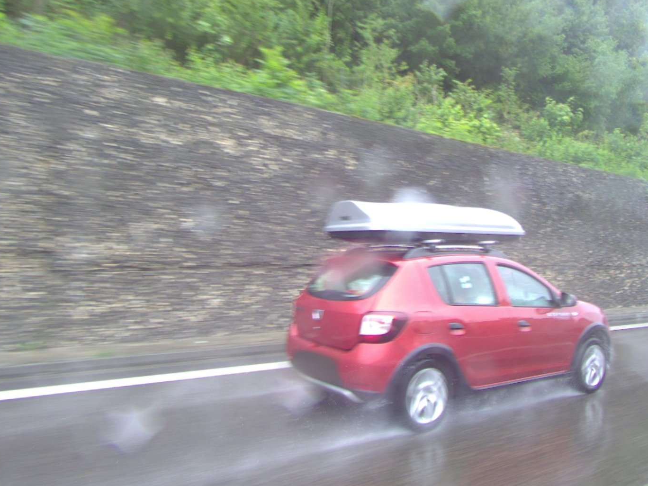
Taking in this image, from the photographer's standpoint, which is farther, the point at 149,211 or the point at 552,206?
the point at 552,206

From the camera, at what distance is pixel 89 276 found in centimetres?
635

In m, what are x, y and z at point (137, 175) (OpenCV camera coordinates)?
(-2.89, -1.00, 7.12)

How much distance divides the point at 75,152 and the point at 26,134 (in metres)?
0.63

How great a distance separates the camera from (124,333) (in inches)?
252

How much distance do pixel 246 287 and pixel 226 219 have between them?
50 centimetres

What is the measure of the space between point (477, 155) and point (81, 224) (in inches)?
364

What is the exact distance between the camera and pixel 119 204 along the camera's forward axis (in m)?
6.76

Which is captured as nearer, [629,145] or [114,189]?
[114,189]

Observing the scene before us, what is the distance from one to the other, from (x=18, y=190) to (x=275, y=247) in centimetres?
465

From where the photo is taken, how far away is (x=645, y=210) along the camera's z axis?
650 inches

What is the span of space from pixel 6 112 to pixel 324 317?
572 cm

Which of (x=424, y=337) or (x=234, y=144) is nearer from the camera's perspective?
(x=424, y=337)

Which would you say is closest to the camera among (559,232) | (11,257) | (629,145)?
(11,257)

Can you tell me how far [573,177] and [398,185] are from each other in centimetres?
735

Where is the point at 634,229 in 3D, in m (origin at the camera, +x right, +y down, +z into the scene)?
(10.05, -0.41, 15.50)

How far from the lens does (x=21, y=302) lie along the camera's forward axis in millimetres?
5876

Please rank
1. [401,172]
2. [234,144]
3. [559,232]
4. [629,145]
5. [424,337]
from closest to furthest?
[424,337] < [234,144] < [401,172] < [559,232] < [629,145]

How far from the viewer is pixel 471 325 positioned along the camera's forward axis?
14.0ft

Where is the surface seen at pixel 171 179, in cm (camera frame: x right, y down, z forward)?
(-241, -97, 732)

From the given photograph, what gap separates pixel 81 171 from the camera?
6655 mm

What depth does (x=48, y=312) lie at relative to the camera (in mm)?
5987

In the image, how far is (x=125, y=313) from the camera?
21.4 ft
